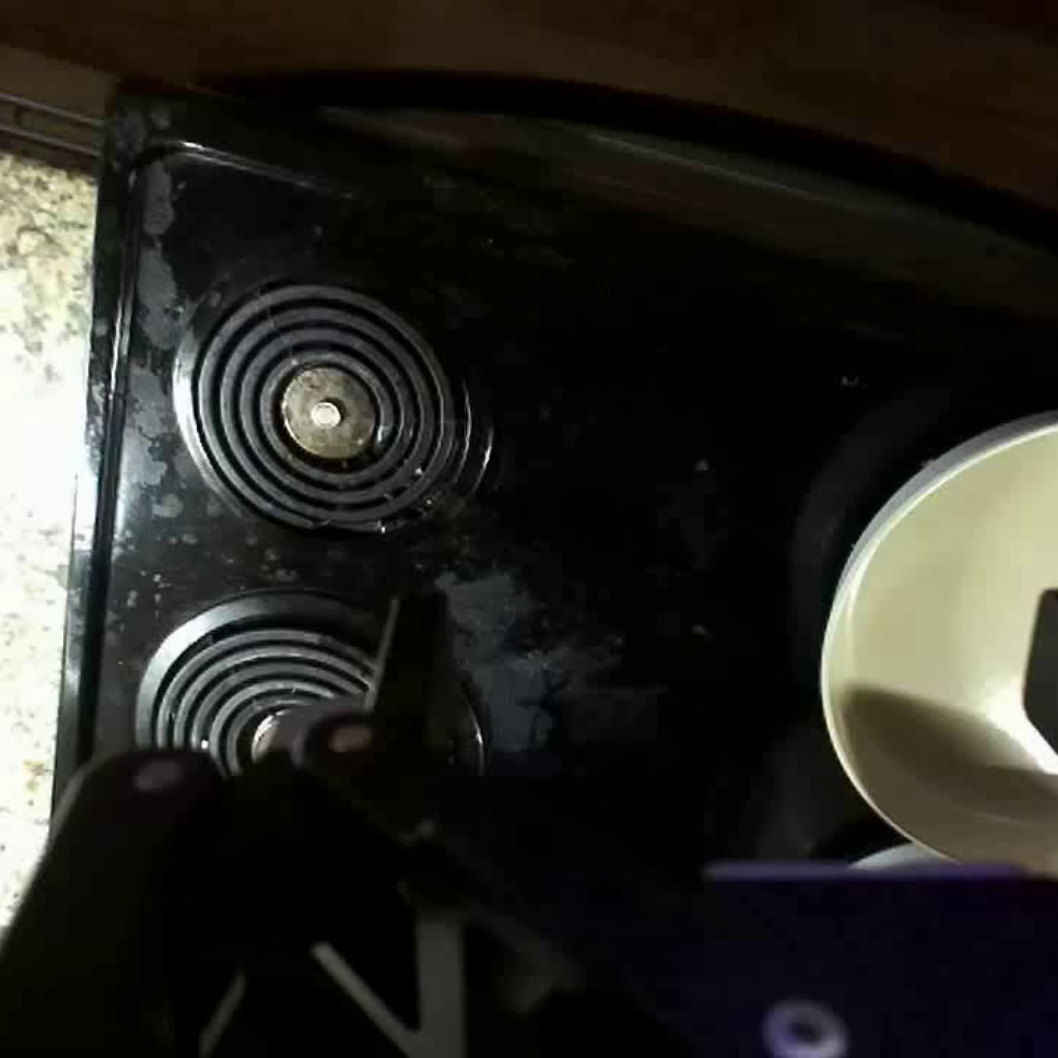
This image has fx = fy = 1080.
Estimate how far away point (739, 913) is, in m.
0.086
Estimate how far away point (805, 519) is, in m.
0.617
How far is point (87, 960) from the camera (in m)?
0.084
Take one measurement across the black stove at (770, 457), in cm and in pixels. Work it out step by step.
Actual size ≈ 42.4 cm
Edge pixels: (727, 852), (802, 173)
Apparent size = √((802 − 727)² + (852 − 173)²) = 683 px
